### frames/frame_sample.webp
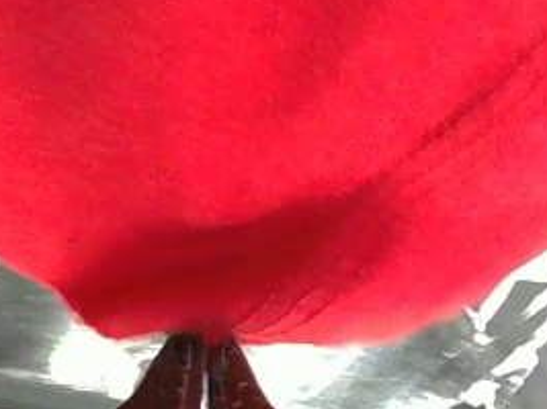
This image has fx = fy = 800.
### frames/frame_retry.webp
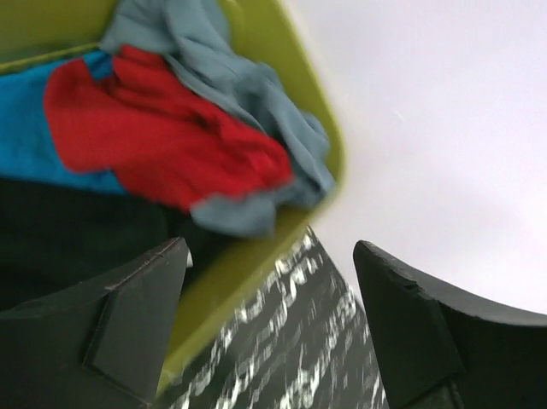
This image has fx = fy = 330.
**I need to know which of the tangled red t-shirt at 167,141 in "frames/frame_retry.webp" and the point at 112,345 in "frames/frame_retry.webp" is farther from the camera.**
the tangled red t-shirt at 167,141 in "frames/frame_retry.webp"

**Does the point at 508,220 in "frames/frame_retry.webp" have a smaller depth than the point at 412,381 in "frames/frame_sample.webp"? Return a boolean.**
false

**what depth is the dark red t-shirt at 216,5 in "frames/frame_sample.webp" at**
about 100 mm

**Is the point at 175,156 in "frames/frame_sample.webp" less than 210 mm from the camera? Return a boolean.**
true

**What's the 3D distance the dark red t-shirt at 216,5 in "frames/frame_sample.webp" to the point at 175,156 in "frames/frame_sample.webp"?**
about 24 mm

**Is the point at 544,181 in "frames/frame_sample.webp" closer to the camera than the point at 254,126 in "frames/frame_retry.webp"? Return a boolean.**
true

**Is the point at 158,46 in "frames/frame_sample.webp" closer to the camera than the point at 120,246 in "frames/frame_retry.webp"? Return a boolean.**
true

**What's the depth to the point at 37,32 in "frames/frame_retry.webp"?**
about 273 mm

